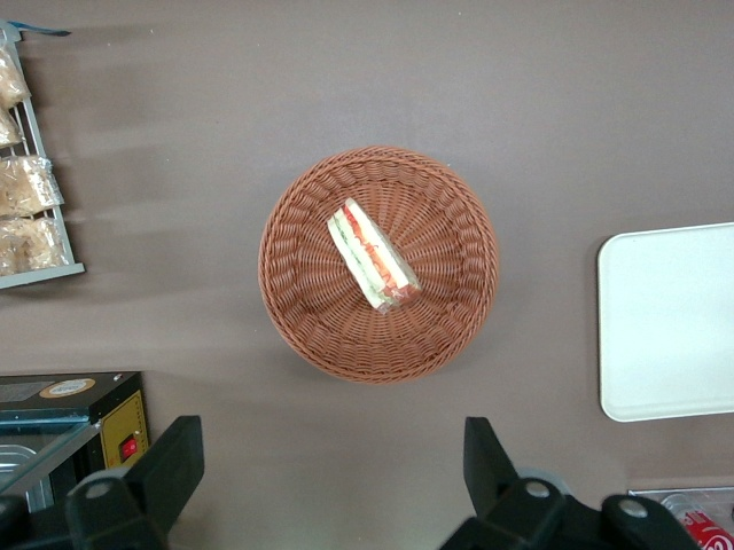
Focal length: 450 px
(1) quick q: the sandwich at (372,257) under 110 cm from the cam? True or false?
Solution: true
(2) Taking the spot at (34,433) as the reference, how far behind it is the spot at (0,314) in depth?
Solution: The distance from the camera to the spot at (0,314) exceeds that to the spot at (34,433) by 10.9 cm.
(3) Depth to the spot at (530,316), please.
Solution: Looking through the camera, the spot at (530,316) is about 60.6 cm away.
